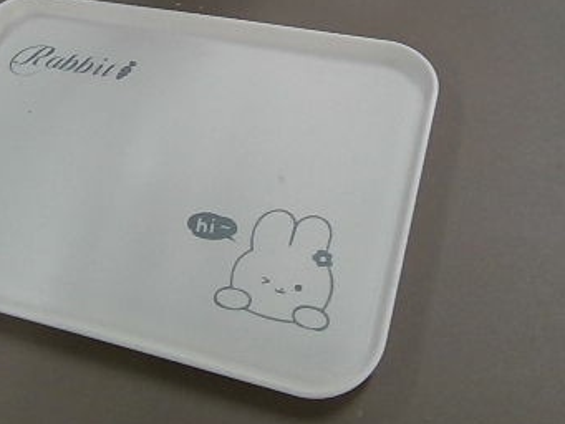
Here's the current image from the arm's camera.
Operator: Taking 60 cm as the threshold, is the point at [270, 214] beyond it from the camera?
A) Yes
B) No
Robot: B
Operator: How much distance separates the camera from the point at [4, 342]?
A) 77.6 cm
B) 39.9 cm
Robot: B
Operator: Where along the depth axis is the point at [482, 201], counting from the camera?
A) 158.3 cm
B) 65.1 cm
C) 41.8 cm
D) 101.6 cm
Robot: C
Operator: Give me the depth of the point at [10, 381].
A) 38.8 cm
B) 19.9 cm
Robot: A
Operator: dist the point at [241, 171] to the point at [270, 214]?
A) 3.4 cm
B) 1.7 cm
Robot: A
